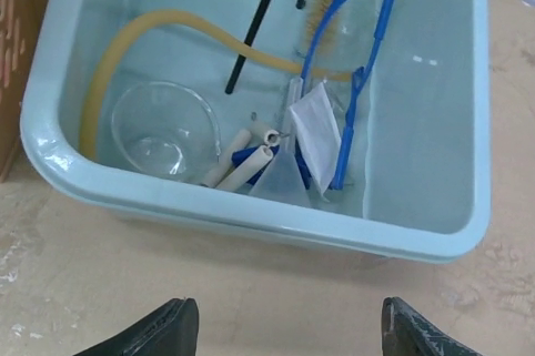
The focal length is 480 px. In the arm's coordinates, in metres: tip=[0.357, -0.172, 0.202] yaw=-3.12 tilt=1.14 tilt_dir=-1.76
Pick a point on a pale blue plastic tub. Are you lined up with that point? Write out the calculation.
Pale blue plastic tub: pixel (412, 212)
Where the gripper would land if lowered straight down: (184, 333)
Error right in the picture ~ 0.114 m
Error up in the picture ~ 0.071 m
Picture right, in the arm's axes = (cos(yaw), sin(yaw)) = (cos(-3.12), sin(-3.12)) = (-1.000, -0.022)
Picture up, in the arm's axes = (-sin(yaw), cos(yaw)) = (0.022, -1.000)
Move = error right * picture right + error up * picture up = 0.114 * (-1.000, -0.022) + 0.071 * (0.022, -1.000) = (-0.112, -0.074) m
Goal = tip + move = (0.357, -0.172) + (-0.112, -0.074) = (0.245, -0.246) m
Distance to move = sqrt((-0.112)**2 + (-0.074)**2) = 0.134 m
Lined up (within 0.02 m)? 0.134 >= 0.02, so no
